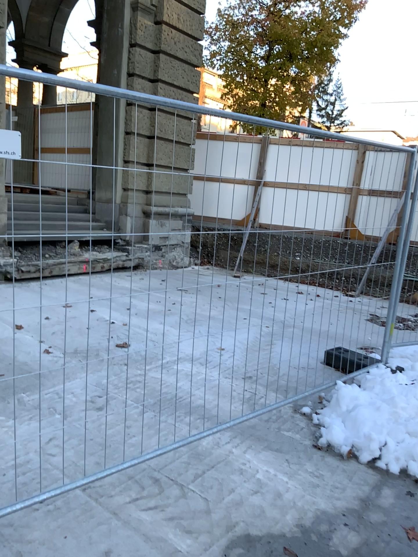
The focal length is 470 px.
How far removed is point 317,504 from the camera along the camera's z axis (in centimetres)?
240

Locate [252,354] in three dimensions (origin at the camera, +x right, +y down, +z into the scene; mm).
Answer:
(420, 780, 4406)

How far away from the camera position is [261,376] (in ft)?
13.1

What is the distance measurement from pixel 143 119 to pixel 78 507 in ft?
6.14

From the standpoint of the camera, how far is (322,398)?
11.7 ft

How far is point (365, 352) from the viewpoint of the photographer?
440 centimetres

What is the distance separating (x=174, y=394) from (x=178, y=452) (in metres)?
0.80

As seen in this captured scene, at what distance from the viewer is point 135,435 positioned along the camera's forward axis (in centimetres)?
298

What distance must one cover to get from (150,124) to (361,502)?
2182mm

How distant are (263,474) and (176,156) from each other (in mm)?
1805

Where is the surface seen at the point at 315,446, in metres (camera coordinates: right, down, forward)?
(0.68, 1.11, 2.96)

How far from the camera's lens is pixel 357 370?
4133 millimetres

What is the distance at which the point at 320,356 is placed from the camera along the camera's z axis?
175 inches

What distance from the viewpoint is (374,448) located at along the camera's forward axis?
2848 mm

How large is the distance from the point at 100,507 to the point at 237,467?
80 cm

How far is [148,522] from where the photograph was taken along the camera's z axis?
222 cm

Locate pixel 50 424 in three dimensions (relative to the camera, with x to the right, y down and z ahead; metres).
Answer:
(-0.95, 0.91, 2.80)
